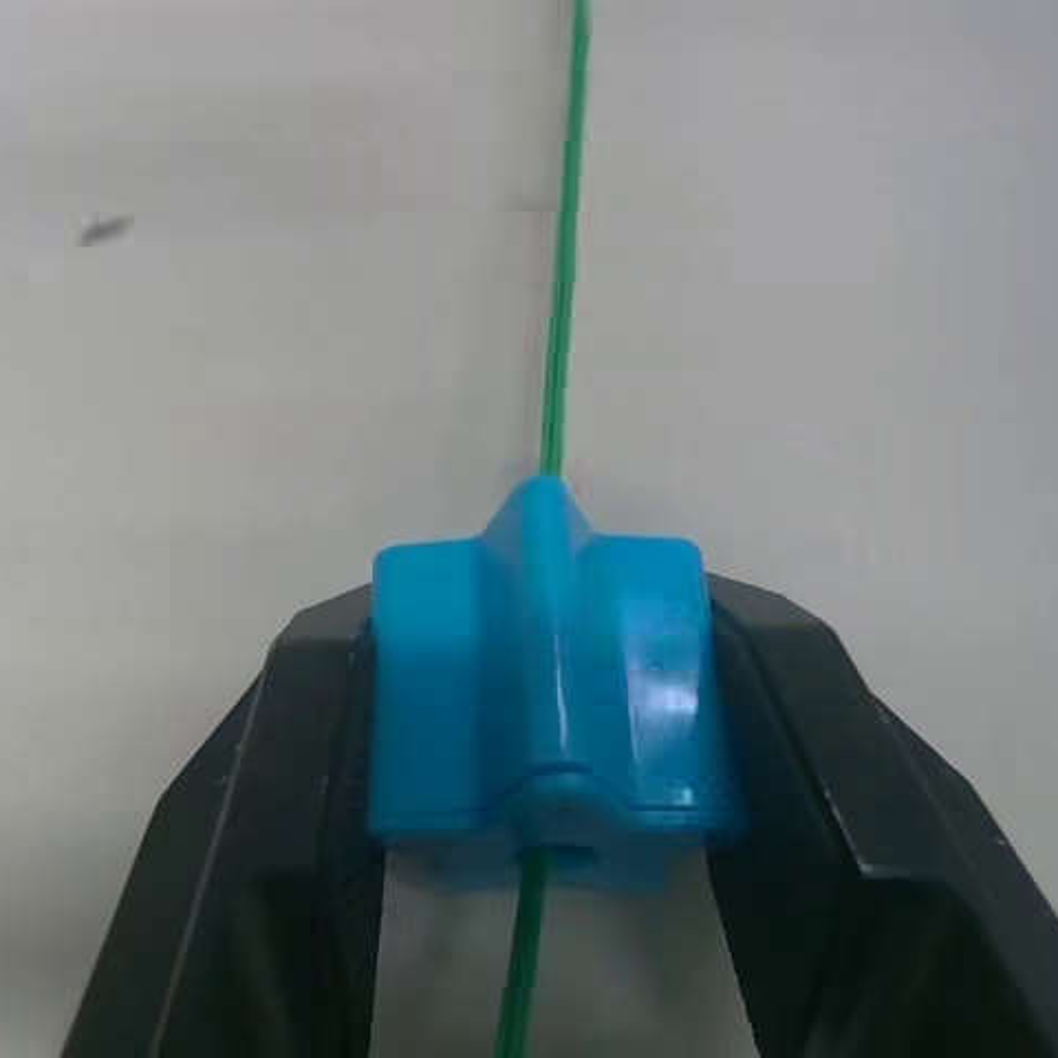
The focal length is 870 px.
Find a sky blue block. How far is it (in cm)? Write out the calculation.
Pixel: (547, 710)
Edges: (376, 679), (716, 683)
Apparent size = √((716 - 376)² + (683 - 679)²) = 340 px
Physical size ≈ 2.9 cm
Depth = focal length · physical size / apparent size = 870 · 2.9 / 340 = 7.4 cm
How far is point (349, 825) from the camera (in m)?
0.065
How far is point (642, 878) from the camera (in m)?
0.081
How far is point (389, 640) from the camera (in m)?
0.079
